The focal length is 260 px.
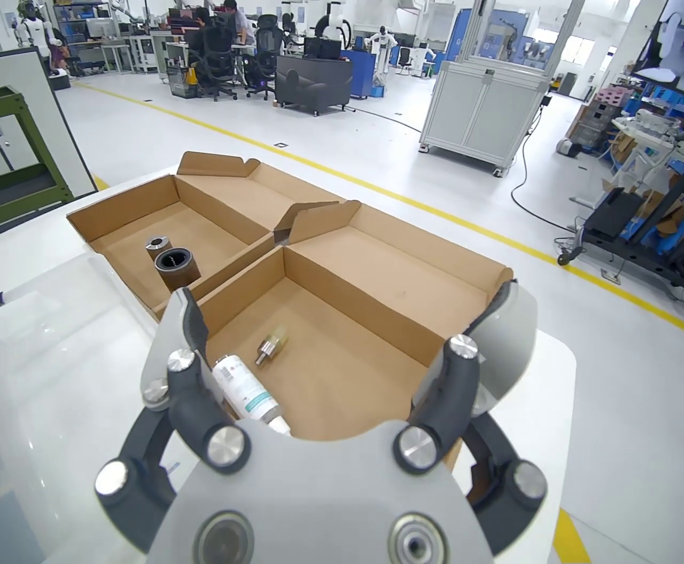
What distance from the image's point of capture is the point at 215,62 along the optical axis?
10.610 feet

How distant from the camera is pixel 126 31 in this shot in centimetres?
394.0

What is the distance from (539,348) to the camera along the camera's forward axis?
384mm

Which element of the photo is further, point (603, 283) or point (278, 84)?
point (278, 84)

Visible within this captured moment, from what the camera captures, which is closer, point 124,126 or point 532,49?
point 532,49

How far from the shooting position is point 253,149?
7.358 feet

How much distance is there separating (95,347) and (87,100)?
4634mm

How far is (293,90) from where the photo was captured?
2999 mm

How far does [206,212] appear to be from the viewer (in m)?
0.54

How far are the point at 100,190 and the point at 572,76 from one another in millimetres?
6544

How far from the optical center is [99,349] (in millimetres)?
337

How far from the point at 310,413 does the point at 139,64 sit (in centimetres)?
648.7

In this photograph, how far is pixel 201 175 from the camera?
59.1cm

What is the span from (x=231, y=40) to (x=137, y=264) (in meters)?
4.24

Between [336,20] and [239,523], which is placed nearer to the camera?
[239,523]

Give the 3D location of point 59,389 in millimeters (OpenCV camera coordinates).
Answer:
(-346, 153, 294)

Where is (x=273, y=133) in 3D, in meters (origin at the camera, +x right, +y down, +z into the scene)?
(-0.612, -1.380, 2.568)
